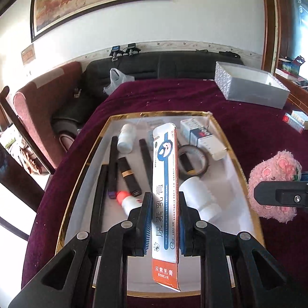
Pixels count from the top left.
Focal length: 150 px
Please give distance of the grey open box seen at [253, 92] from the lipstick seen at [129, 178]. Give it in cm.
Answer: Somewhere around 48cm.
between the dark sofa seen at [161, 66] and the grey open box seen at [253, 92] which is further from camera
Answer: The dark sofa, by depth.
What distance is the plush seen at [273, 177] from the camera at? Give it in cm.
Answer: It's 8cm away.
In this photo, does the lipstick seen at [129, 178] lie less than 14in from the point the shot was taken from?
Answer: Yes.
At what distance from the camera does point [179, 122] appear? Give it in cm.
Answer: The depth is 30cm.
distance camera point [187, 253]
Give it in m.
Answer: About 0.06m.
